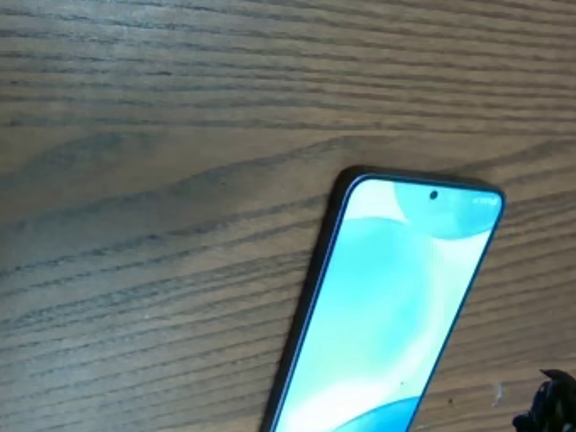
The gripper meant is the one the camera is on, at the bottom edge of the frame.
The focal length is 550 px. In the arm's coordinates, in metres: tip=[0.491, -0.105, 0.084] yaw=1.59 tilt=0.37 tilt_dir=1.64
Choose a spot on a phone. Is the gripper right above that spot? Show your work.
Phone: at (409, 224)
Where the gripper would land: (122, 220)
Error right in the picture ≈ 0.104 m
Error up in the picture ≈ -0.014 m
Picture right, in the arm's axes = (cos(yaw), sin(yaw)) = (cos(1.59), sin(1.59)) = (-0.019, 1.000)
Picture up, in the arm's axes = (-sin(yaw), cos(yaw)) = (-1.000, -0.019)
Move = error right × picture right + error up × picture up = 0.104 × (-0.019, 1.000) + (-0.014) × (-1.000, -0.019) = (0.012, 0.104) m
Goal = tip + move = (0.491, -0.105) + (0.012, 0.104) = (0.503, -0.001) m
Distance to move = √(0.012² + 0.104²) = 0.105 m
Lined up (within 0.02 m)? 0.105 ≥ 0.02, so no
